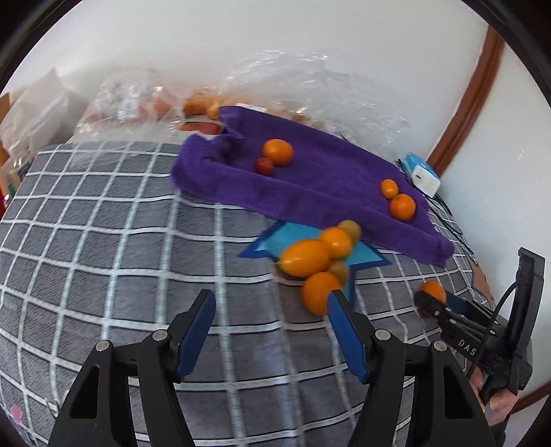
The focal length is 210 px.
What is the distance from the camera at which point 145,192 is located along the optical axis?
179 mm

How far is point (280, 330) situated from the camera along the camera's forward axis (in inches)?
5.33

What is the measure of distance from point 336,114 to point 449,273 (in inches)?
14.87

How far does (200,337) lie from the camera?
0.267 feet

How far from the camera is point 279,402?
10.2 cm

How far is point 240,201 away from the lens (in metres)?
0.198

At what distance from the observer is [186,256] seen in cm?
15.3

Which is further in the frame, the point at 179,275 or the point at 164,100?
the point at 164,100

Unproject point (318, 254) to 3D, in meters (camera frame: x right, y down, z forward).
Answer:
(0.036, 0.012, 0.164)

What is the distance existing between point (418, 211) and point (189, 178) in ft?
1.085

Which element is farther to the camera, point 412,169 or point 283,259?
point 412,169

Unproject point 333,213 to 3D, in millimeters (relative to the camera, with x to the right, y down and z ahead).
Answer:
(61, -25, 205)

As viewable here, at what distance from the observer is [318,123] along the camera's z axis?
1.168ft

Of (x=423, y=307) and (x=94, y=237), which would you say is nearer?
(x=94, y=237)

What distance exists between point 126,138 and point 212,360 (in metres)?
0.274

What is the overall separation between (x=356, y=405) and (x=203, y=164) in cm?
23.4

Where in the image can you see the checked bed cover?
(103, 241)

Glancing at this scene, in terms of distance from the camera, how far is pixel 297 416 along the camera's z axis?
9.7cm
